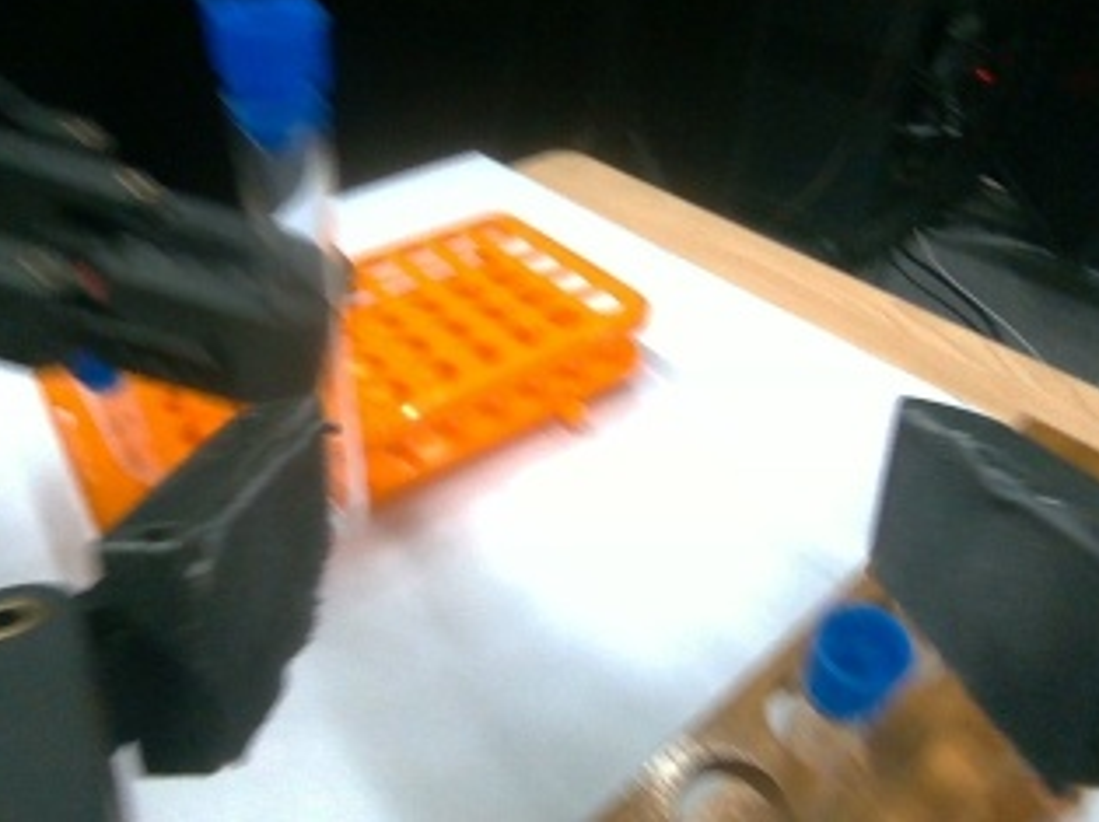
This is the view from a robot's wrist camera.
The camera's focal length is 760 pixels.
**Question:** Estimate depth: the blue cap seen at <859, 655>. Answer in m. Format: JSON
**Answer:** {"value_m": 0.129}

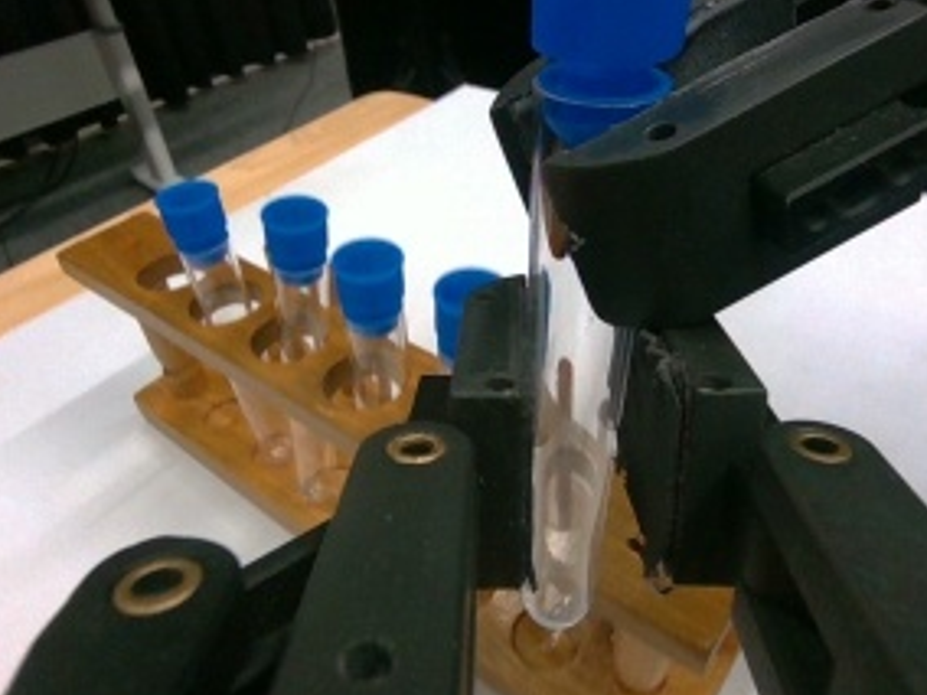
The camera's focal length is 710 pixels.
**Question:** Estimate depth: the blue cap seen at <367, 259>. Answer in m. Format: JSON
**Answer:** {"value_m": 0.161}

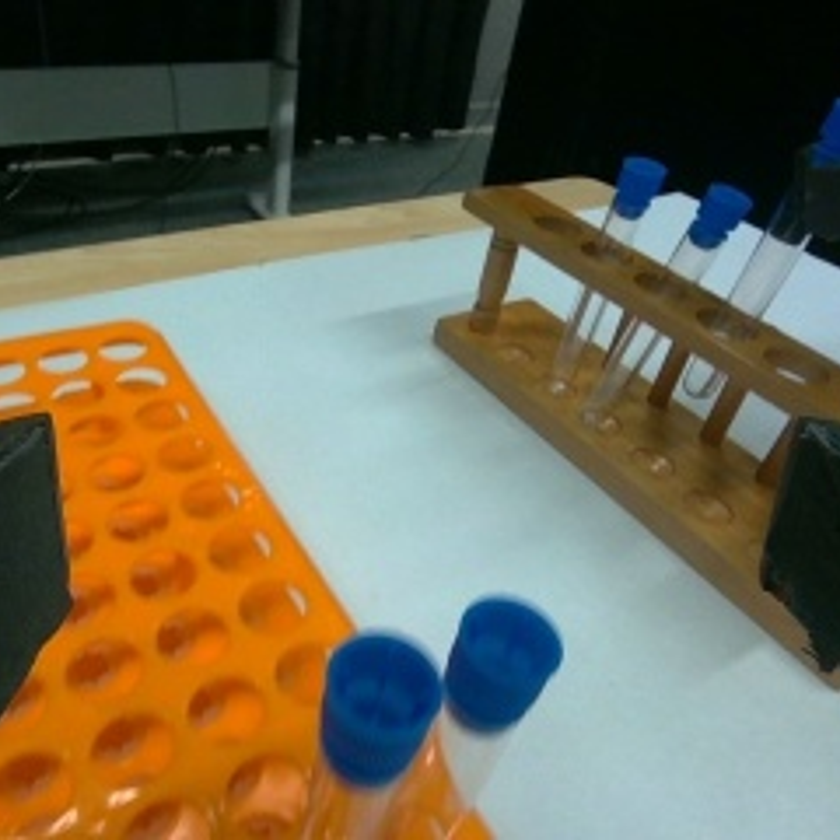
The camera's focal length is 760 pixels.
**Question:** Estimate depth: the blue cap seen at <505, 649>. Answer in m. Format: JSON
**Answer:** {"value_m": 0.118}

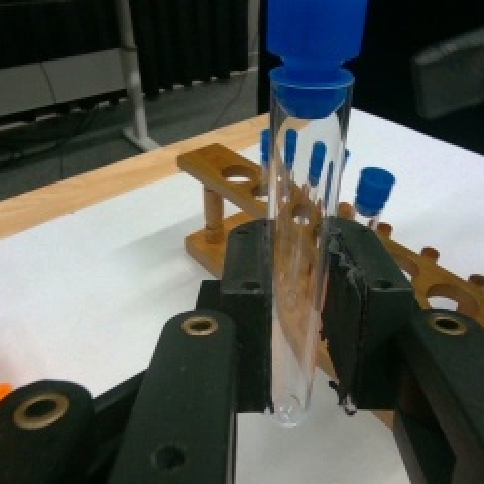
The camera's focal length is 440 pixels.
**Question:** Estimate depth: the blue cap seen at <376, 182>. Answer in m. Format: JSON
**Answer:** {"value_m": 0.200}

